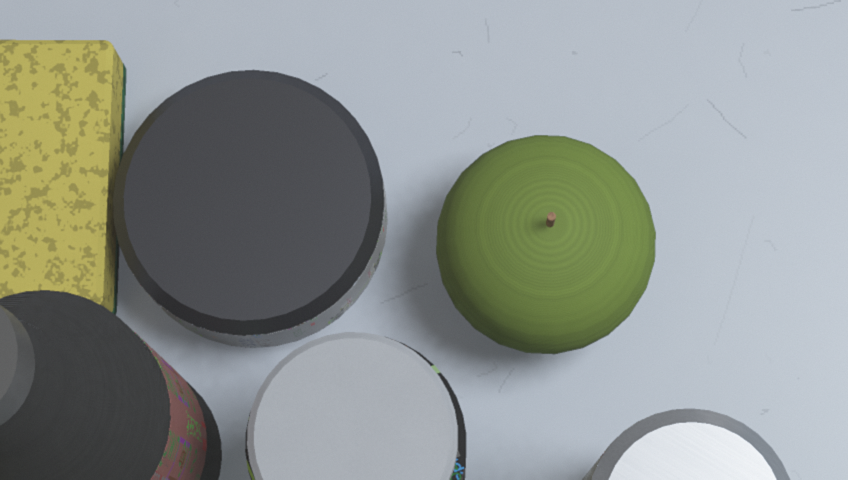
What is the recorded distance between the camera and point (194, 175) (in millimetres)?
613

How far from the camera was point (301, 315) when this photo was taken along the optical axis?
60.6cm

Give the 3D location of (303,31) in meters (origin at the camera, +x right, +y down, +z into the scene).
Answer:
(-0.040, -0.070, 0.659)

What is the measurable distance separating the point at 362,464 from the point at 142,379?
65 millimetres

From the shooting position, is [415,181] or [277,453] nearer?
[277,453]

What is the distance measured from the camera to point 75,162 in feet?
2.04

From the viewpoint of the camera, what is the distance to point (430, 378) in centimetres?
52.3

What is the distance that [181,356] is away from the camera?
25.11 inches

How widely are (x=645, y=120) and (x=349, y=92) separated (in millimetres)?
98

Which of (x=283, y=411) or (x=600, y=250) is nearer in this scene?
(x=283, y=411)

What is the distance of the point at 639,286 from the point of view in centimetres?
59.6

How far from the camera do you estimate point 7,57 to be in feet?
2.06

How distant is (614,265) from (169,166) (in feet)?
0.47

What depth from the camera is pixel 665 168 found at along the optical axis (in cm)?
64.7

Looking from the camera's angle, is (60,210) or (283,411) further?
(60,210)

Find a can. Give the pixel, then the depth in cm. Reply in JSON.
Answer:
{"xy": [251, 208], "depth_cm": 61.1}

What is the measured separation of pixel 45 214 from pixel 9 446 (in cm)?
18.5

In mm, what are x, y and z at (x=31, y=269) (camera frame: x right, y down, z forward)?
(-122, 9, 615)
